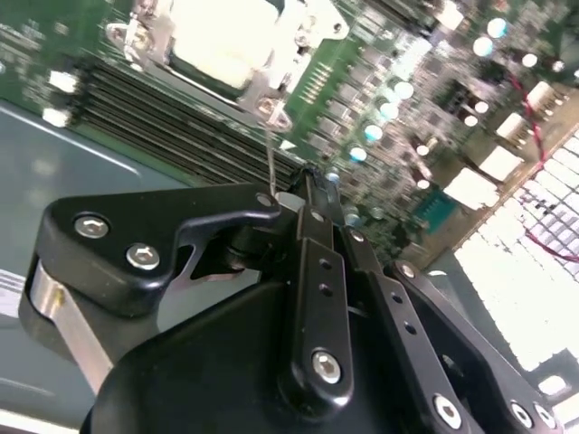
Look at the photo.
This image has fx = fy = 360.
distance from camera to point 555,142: 17.2cm
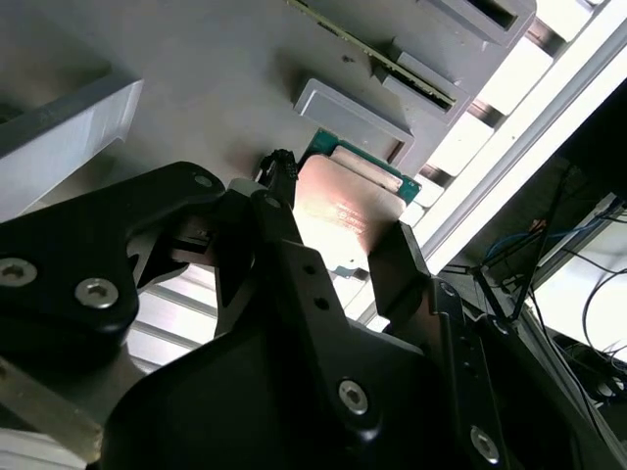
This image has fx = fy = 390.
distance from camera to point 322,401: 6.3cm
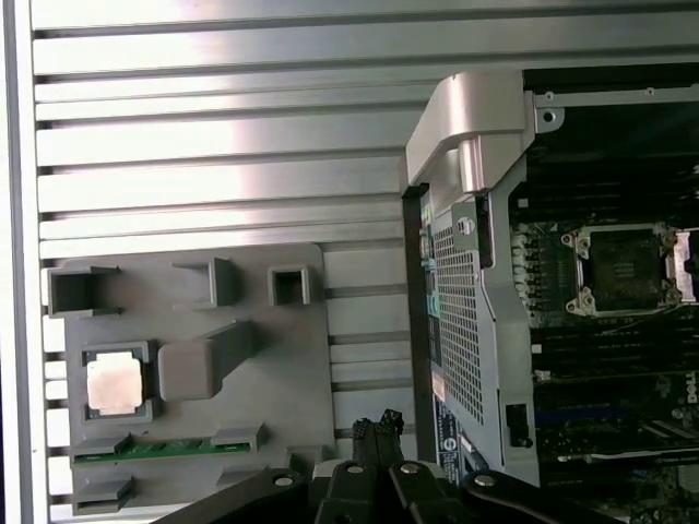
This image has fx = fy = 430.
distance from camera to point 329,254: 37.1cm
